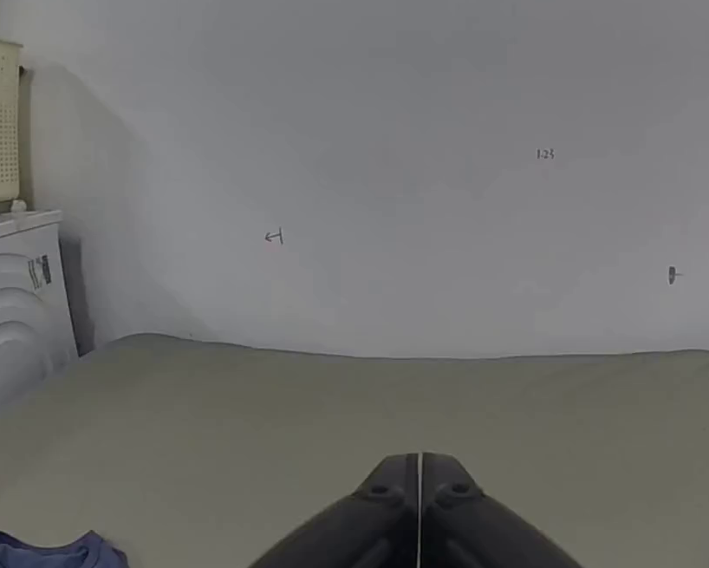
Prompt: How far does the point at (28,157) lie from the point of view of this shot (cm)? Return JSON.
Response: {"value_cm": 129.1}

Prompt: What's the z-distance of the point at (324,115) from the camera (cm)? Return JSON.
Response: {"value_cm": 109.6}

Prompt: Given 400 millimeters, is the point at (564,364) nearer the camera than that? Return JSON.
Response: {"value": false}

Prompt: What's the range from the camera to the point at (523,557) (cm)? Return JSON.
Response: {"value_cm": 7.0}

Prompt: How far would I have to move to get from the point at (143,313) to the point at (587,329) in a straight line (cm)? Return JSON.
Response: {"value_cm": 118.2}

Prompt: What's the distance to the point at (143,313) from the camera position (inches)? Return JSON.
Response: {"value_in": 52.1}

